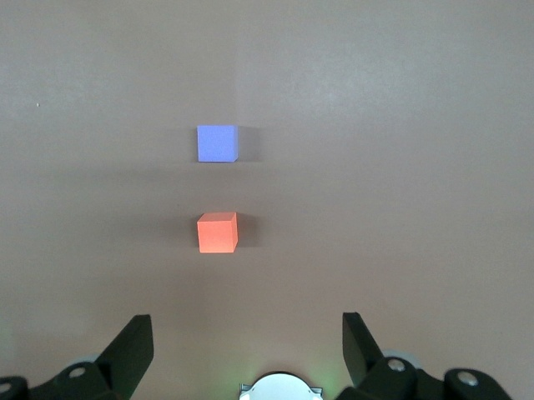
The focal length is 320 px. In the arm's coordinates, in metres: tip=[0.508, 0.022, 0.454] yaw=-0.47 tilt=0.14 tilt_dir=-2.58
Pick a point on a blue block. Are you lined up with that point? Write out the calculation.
Blue block: pixel (218, 139)
Spot straight below the gripper: (277, 177)
Offset right in the picture ≈ -0.096 m
Offset up in the picture ≈ 0.072 m
Picture right, in the arm's axes = (cos(yaw), sin(yaw)) = (cos(-0.47), sin(-0.47)) = (0.892, -0.453)
Picture up, in the arm's axes = (-sin(yaw), cos(yaw)) = (0.453, 0.892)
Move = offset right × picture right + offset up × picture up = -0.096 × (0.892, -0.453) + 0.072 × (0.453, 0.892) = (-0.053, 0.108) m
Goal = tip + move = (0.508, 0.022) + (-0.053, 0.108) = (0.455, 0.130) m
Distance to move = √((-0.053)² + 0.108²) = 0.120 m
Lined up (within 0.02 m)? 0.120 ≥ 0.02, so no
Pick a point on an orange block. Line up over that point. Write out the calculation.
Orange block: pixel (218, 227)
Spot straight below the gripper: (277, 177)
Offset right in the picture ≈ -0.105 m
Offset up in the picture ≈ -0.081 m
Picture right, in the arm's axes = (cos(yaw), sin(yaw)) = (cos(-0.47), sin(-0.47)) = (0.892, -0.453)
Picture up, in the arm's axes = (-sin(yaw), cos(yaw)) = (0.453, 0.892)
Move = offset right × picture right + offset up × picture up = -0.105 × (0.892, -0.453) + (-0.081) × (0.453, 0.892) = (-0.130, -0.025) m
Goal = tip + move = (0.508, 0.022) + (-0.130, -0.025) = (0.378, -0.003) m
Distance to move = √((-0.130)² + (-0.025)²) = 0.132 m
Lined up to begin with (within 0.02 m)? 0.132 ≥ 0.02, so no
